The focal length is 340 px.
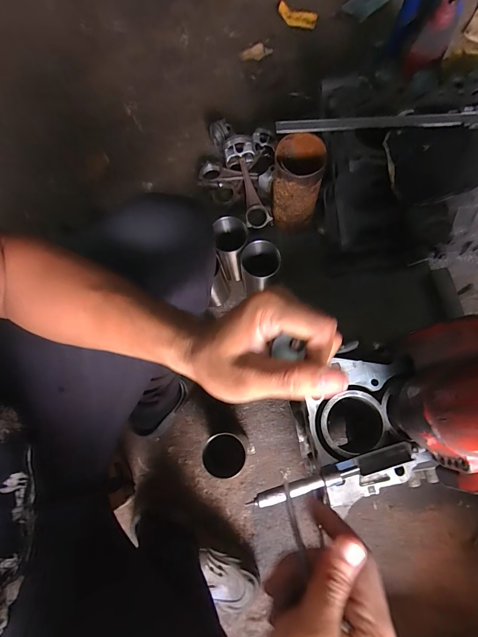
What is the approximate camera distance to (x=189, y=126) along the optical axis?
3.088 ft

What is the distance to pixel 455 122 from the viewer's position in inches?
21.03

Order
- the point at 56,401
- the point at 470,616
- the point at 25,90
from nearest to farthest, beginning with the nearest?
the point at 56,401 → the point at 470,616 → the point at 25,90

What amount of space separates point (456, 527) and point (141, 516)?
619mm

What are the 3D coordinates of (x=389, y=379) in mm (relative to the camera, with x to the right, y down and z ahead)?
(204, 86, 441)

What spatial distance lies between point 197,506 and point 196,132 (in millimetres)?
910

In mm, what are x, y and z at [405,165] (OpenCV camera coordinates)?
(262, -235, 540)

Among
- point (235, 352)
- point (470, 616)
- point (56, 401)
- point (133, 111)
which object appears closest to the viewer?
point (235, 352)

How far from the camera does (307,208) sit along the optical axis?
719 mm

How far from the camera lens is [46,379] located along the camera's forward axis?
0.385m

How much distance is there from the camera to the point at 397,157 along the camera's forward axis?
53.6 centimetres

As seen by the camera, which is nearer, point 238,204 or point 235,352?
point 235,352

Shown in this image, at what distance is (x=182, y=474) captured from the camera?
2.225 ft

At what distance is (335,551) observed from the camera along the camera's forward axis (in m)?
0.190

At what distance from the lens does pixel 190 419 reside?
28.20 inches

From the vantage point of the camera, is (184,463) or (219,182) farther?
(219,182)

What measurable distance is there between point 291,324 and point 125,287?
162mm

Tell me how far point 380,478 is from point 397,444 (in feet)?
0.166

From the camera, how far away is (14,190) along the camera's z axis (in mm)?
1143

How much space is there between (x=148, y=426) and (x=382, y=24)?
112.7 cm

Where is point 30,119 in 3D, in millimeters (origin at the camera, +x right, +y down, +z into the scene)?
(-609, -576, 1093)

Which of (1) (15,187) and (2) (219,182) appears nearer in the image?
(2) (219,182)

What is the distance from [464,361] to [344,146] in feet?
1.446
